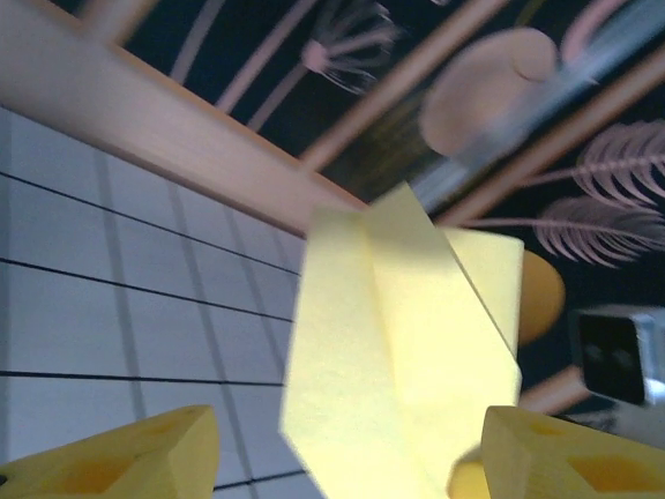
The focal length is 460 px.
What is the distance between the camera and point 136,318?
43.3 cm

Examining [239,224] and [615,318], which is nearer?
[615,318]

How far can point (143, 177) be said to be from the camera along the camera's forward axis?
22.98 inches

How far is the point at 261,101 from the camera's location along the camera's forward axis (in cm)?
62.2

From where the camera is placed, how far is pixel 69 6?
45.2cm

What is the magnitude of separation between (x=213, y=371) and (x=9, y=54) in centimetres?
37.5

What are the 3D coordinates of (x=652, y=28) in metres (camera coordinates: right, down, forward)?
(0.495, -0.342, 0.698)

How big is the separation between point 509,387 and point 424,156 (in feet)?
2.33

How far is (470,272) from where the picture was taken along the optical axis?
189mm

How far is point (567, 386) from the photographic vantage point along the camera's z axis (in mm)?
683

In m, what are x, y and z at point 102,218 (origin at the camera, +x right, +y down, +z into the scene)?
(-0.240, -0.032, 0.479)

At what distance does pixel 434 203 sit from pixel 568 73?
0.32 meters

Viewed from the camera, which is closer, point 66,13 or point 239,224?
point 66,13

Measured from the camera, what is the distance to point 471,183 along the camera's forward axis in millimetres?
876

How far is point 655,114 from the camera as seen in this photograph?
718 mm

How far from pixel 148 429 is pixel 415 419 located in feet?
0.42

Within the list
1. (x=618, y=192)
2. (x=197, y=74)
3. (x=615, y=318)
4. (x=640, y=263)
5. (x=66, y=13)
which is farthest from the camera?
(x=618, y=192)

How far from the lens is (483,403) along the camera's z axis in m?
0.19

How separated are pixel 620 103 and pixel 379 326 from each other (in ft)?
2.57

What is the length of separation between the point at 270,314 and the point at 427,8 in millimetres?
458

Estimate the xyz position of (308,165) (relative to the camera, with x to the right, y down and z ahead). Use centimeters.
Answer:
(-3.8, -13.6, 74.8)

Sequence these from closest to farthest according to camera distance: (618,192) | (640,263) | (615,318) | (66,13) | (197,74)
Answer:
(615,318) → (66,13) → (197,74) → (640,263) → (618,192)

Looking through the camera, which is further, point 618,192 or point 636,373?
point 618,192
